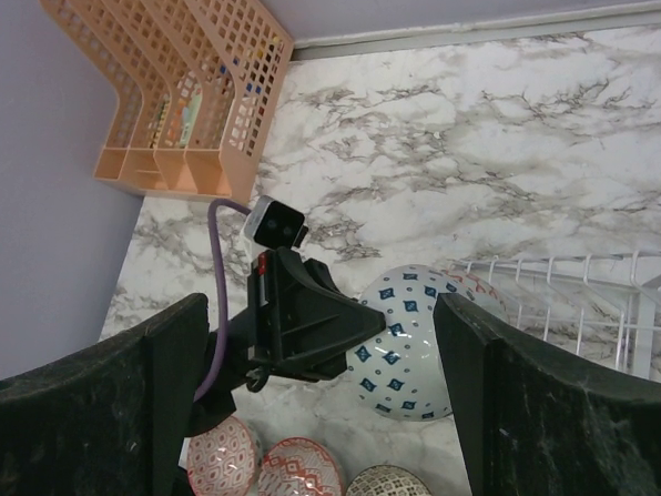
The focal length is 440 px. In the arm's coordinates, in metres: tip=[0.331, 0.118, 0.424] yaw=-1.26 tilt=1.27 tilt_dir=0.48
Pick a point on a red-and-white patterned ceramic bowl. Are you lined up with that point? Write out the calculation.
Red-and-white patterned ceramic bowl: pixel (301, 476)
Spot straight below the gripper: (504, 366)
Gap right in the picture ≈ -0.232 m
Gap up in the picture ≈ -0.117 m
Picture right, in the arm's axes = (cos(yaw), sin(yaw)) = (cos(-1.26), sin(-1.26)) = (0.306, -0.952)
Picture up, in the arm's axes = (-sin(yaw), cos(yaw)) = (0.952, 0.306)
Move = gap right · picture right + gap up · picture up = -0.232 · (0.306, -0.952) + (-0.117) · (0.952, 0.306) = (-0.182, 0.185) m
Target = tip + move = (0.331, 0.118) + (-0.182, 0.185) = (0.149, 0.303) m
Distance to move = √((-0.182)² + 0.185²) = 0.260 m
Lined up (within 0.02 m)? 0.260 ≥ 0.02, so no
